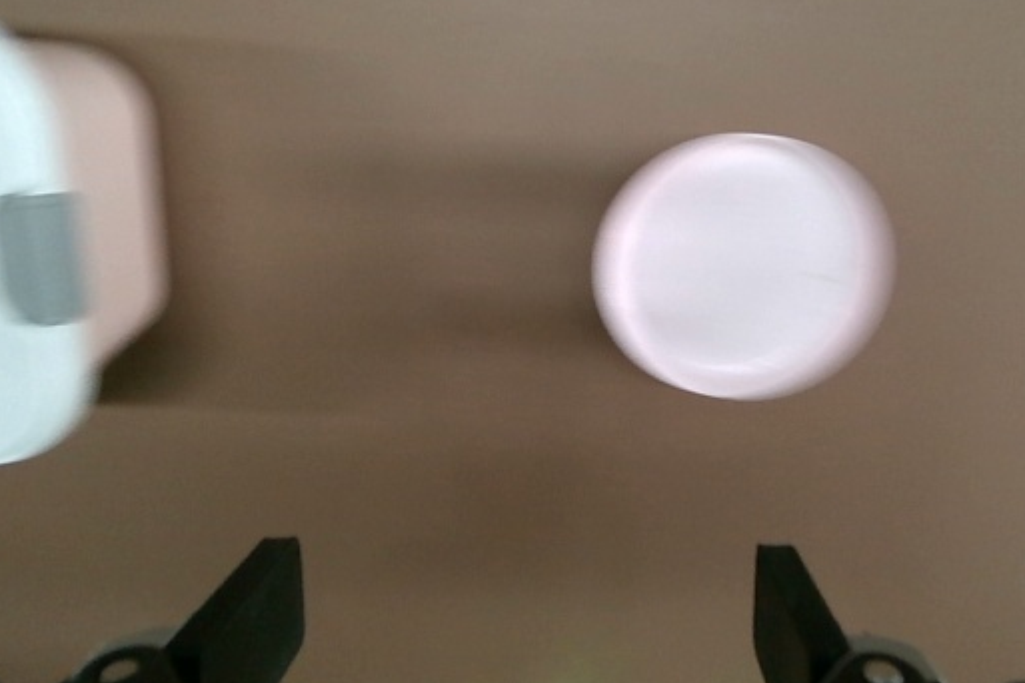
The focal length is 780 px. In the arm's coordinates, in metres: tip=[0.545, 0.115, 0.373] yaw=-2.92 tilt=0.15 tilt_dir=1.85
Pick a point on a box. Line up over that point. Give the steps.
Box: pixel (14, 300)
Where the gripper would land: (561, 221)
Offset right in the image ≈ -0.271 m
Offset up in the image ≈ -0.006 m
Image right, in the arm's axes = (cos(yaw), sin(yaw)) = (cos(-2.92), sin(-2.92)) = (-0.976, -0.220)
Image up, in the arm's axes = (-sin(yaw), cos(yaw)) = (0.220, -0.976)
Move = offset right * image right + offset up * image up = -0.271 * (-0.976, -0.220) + (-0.006) * (0.220, -0.976) = (0.263, 0.065) m
New position = tip + move = (0.545, 0.115) + (0.263, 0.065) = (0.808, 0.180) m
Length of the move = sqrt(0.263^2 + 0.065^2) = 0.271 m
Lined up before moving (within 0.02 m)? 0.271 >= 0.02, so no
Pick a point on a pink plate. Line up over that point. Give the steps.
Pink plate: pixel (744, 264)
Where the gripper would land: (561, 221)
Offset right in the image ≈ 0.127 m
Offset up in the image ≈ -0.032 m
Image right, in the arm's axes = (cos(yaw), sin(yaw)) = (cos(-2.92), sin(-2.92)) = (-0.976, -0.220)
Image up, in the arm's axes = (-sin(yaw), cos(yaw)) = (0.220, -0.976)
Move = offset right * image right + offset up * image up = 0.127 * (-0.976, -0.220) + (-0.032) * (0.220, -0.976) = (-0.131, 0.003) m
New position = tip + move = (0.545, 0.115) + (-0.131, 0.003) = (0.414, 0.118) m
Length of the move = sqrt((-0.131)^2 + 0.003^2) = 0.131 m
Lined up before moving (within 0.02 m)? 0.131 >= 0.02, so no
